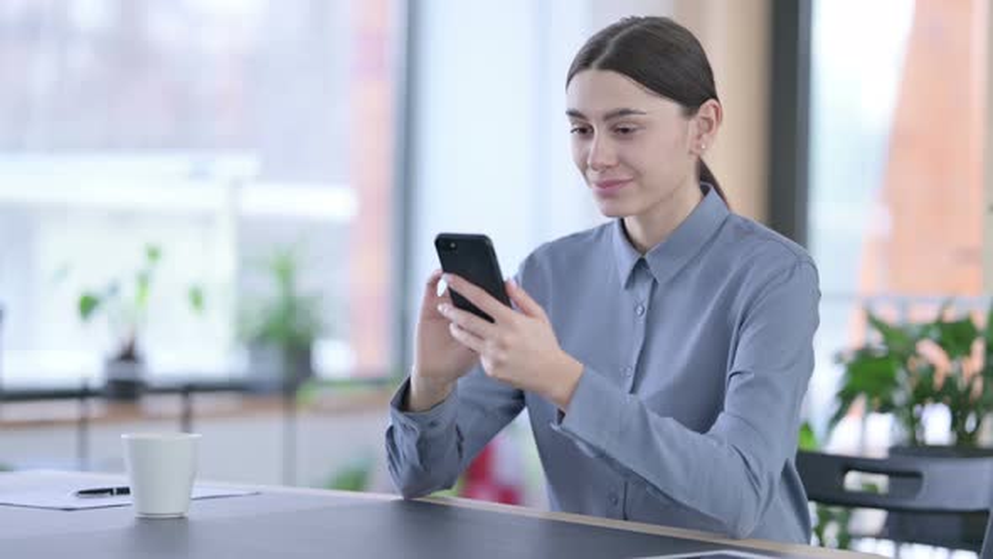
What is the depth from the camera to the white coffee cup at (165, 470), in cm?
334.7
